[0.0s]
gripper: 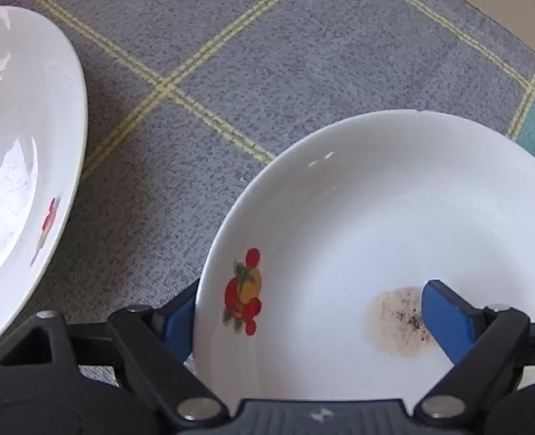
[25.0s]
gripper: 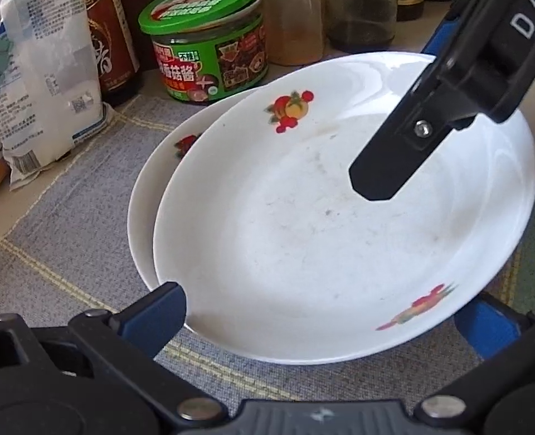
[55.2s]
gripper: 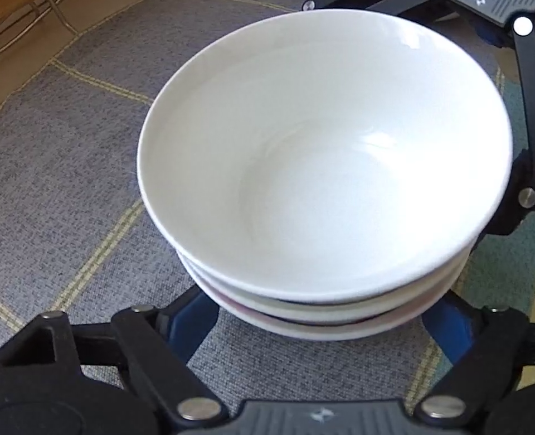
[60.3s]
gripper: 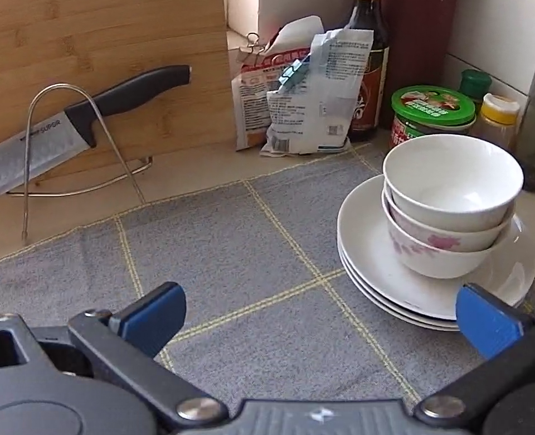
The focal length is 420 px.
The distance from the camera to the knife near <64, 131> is 37 cm.
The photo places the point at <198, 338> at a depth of 32 cm.
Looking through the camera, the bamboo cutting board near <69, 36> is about 35 cm away.
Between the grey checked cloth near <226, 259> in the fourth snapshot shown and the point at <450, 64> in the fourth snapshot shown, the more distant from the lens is the point at <450, 64> in the fourth snapshot shown.
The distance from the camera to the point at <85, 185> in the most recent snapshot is 46 cm.
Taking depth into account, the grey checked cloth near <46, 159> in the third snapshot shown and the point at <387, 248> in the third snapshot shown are 20 cm apart.
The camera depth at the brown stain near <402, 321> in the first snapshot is 15 cm.
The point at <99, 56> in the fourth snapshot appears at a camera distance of 37 cm.
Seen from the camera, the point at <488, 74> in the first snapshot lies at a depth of 21 cm.
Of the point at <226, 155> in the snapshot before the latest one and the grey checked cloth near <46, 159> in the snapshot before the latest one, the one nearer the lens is the point at <226, 155> in the snapshot before the latest one.
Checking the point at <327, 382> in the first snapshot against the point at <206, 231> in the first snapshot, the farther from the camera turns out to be the point at <206, 231> in the first snapshot.
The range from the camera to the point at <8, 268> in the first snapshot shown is 15 cm.
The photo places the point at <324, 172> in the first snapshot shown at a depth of 15 cm.
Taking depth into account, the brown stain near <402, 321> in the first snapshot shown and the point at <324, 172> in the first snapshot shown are 7 cm apart.
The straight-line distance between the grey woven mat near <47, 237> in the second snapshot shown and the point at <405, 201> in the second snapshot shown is 23 cm.
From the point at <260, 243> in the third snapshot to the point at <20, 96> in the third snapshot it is 24 cm.
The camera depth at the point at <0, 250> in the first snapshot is 16 cm.
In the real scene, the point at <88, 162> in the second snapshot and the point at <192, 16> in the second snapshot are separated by 14 cm, point to point.
